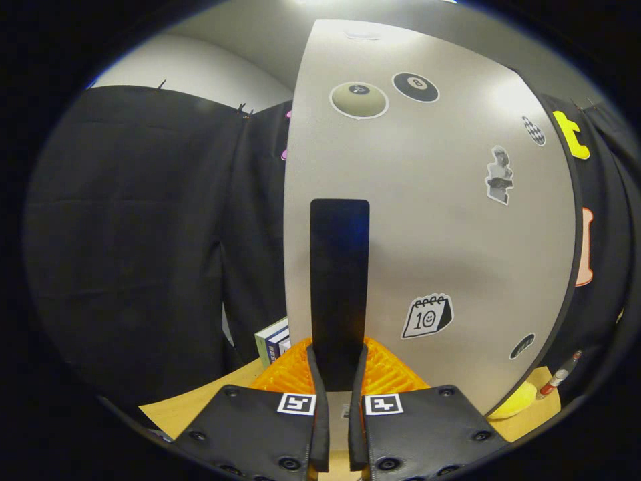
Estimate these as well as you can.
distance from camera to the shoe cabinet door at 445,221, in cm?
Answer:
15.3 cm
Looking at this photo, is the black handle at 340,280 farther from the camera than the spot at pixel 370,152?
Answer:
No
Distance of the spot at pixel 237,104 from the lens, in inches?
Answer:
45.7 in
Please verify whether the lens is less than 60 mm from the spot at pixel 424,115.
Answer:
No
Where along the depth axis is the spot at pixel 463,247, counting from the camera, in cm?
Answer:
15.4 cm
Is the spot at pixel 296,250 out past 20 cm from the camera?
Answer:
No
